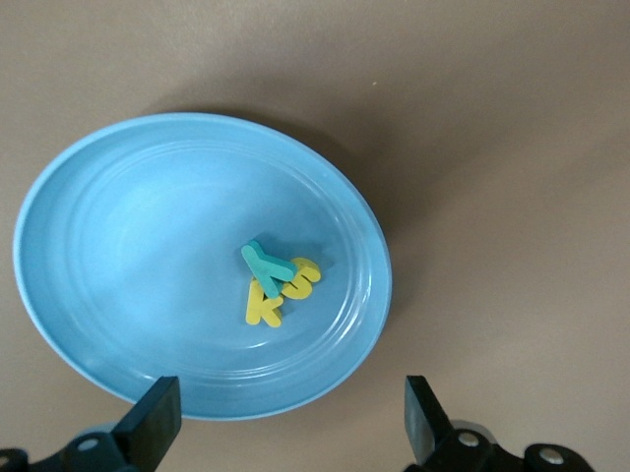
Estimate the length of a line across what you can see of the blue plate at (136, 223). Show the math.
Physical size ≈ 19.1 cm
Edge pixels: (20, 214), (385, 315)
Apparent size = √((385 − 20)² + (315 − 214)²) = 379 px
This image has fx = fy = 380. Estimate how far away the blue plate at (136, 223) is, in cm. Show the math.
Distance = focal length × physical size ÷ apparent size = 380 × 19.1 ÷ 379 = 19.2 cm
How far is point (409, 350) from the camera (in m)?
0.267
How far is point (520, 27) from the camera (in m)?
0.180
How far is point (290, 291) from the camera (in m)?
0.223
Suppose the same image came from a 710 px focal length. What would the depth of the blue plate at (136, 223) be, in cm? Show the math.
Distance = focal length × physical size ÷ apparent size = 710 × 19.1 ÷ 379 = 35.8 cm
